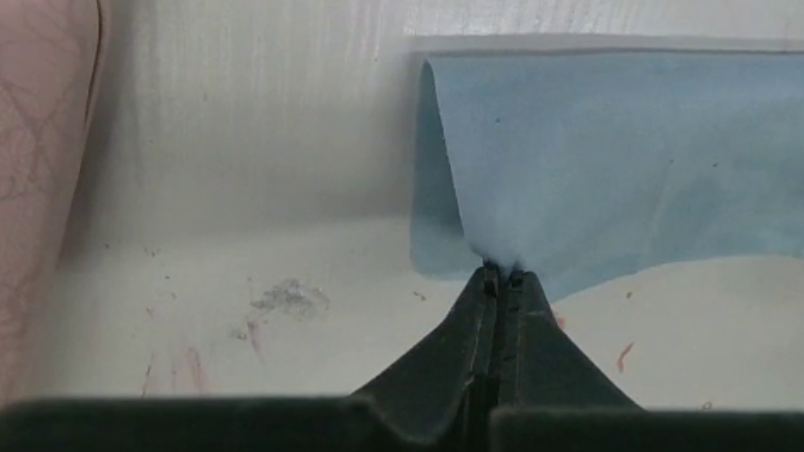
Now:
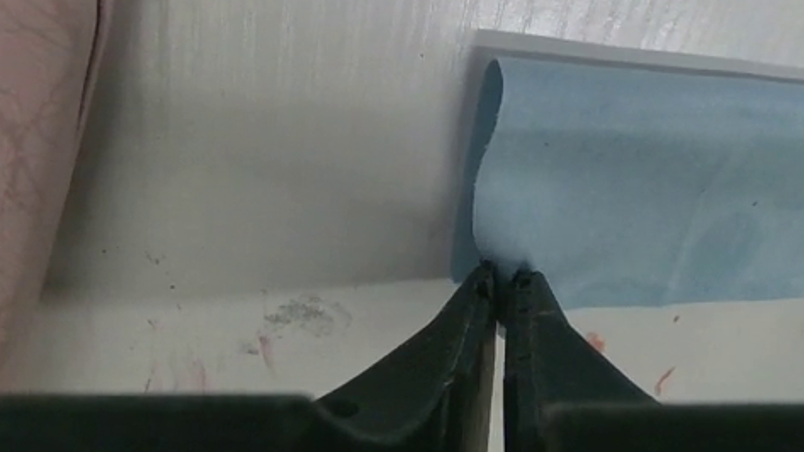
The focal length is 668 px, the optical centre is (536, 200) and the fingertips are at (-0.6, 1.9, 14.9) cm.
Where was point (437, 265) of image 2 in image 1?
[402, 250]
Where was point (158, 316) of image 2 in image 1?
[156, 305]
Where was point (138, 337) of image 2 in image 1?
[138, 326]
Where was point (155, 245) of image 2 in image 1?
[152, 238]
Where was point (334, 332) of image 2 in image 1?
[314, 315]
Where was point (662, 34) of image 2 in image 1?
[584, 32]
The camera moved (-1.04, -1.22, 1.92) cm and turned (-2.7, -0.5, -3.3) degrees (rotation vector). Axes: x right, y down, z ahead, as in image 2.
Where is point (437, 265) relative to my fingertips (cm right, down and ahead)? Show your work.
Match in image 1: (402, 250)
Lens distortion: small
Corrected for the turn = (402, 250) rotated by (2.7, 0.5, 3.3) degrees = (407, 211)
Disparity in y = 211 - 265 = -54 px
Pixels from centre = 211 - 200 = 11 px
Depth = (focal length × move down - pixels from centre × move ahead) / disparity = (668 × (-1.22) - 11 × 1.92) / (-54) = (-814.96 - 21.12) / (-54) = -836.08 / (-54) = 15.5 cm
Right of the camera = (x - centre x) × depth / focal length = (437 - 536) × 15.5 / 668 = -2.3 cm
Down from the camera = (y - centre y) × depth / focal length = (265 - 200) × 15.5 / 668 = 1.5 cm
From the fingertips = (right, down, depth) - fingertips = (-2.3, 1.5, 15.5) - (-0.6, 1.9, 14.9) = (-1.7, -0.4, 0.6) cm
Between the fingers? maybe
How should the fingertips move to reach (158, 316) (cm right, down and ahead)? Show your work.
Match in image 1: (156, 305)
Lens distortion: small
Corrected for the turn = (156, 305) rotated by (2.7, 0.5, 3.3) degrees = (161, 251)
Disparity in y = 251 - 316 = -65 px
Pixels from centre = 251 - 200 = 51 px
Depth = (focal length × move down - pixels from centre × move ahead) / disparity = (668 × (-1.22) - 51 × 1.92) / (-65) = (-814.96 - 97.92) / (-65) = -912.88 / (-65) = 14.0 cm
Right of the camera = (x - centre x) × depth / focal length = (158 - 536) × 14.0 / 668 = -7.9 cm
Down from the camera = (y - centre y) × depth / focal length = (316 - 200) × 14.0 / 668 = 2.4 cm
From the fingertips = (right, down, depth) - fingertips = (-7.9, 2.4, 14.0) - (-0.6, 1.9, 14.9) = (-7.3, 0.5, -0.9) cm
Between the fingers? no
